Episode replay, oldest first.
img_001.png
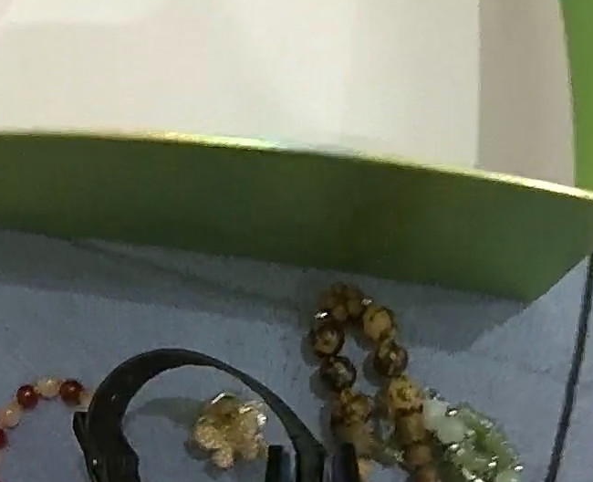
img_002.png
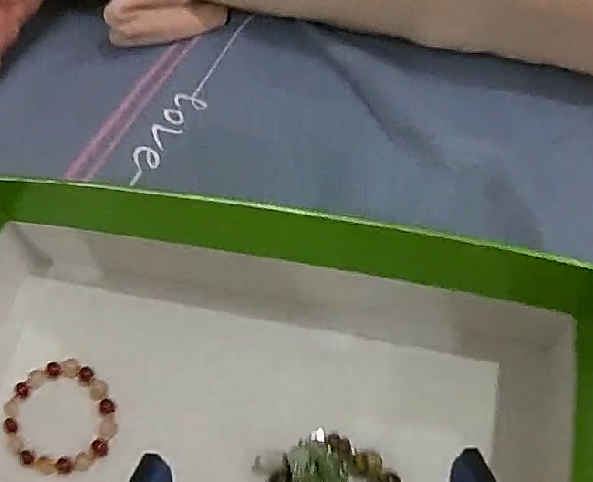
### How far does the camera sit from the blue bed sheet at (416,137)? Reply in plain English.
From where the picture was taken, the blue bed sheet at (416,137) is about 30.9 cm away.

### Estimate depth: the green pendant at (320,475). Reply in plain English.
From the lens, the green pendant at (320,475) is about 19.5 cm away.

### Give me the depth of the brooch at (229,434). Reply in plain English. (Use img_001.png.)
The distance from the camera to the brooch at (229,434) comes out to 15.2 cm.

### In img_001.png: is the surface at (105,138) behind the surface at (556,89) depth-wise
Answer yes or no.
No

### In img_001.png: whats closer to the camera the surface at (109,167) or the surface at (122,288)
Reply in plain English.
Depth-wise, of the surface at (109,167) and the surface at (122,288), the nearer is the surface at (109,167).

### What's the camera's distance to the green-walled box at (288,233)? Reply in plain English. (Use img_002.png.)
The green-walled box at (288,233) appears at a camera distance of 20.7 cm.

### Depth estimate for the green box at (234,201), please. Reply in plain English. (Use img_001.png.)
The distance between the lens and the green box at (234,201) is 14.0 cm.

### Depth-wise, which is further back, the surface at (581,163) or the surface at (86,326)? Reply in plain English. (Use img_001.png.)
For the surface at (581,163) versus the surface at (86,326), the deeper object is the surface at (86,326).

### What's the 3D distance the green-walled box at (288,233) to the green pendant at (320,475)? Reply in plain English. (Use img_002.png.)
The segment joining the green-walled box at (288,233) and the green pendant at (320,475) has a length of 9.1 cm.

